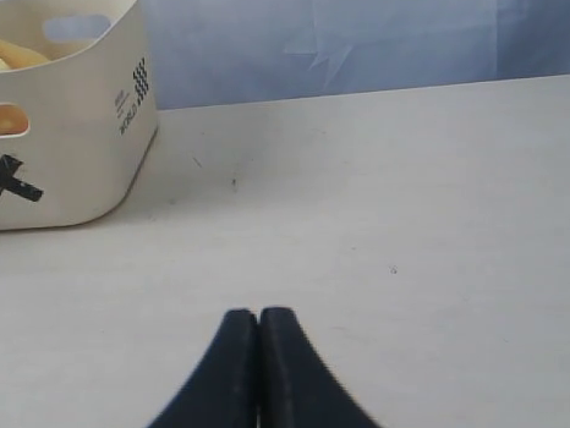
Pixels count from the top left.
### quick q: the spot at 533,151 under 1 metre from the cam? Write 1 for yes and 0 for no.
1

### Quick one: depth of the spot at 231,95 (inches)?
Approximately 33.1 inches.

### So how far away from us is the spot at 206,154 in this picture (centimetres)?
Approximately 59.6 centimetres.

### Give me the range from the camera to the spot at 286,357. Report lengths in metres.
Approximately 0.095 metres.

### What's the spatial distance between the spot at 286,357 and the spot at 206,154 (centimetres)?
Approximately 51.4 centimetres.

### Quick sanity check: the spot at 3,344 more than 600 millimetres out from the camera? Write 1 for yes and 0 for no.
0

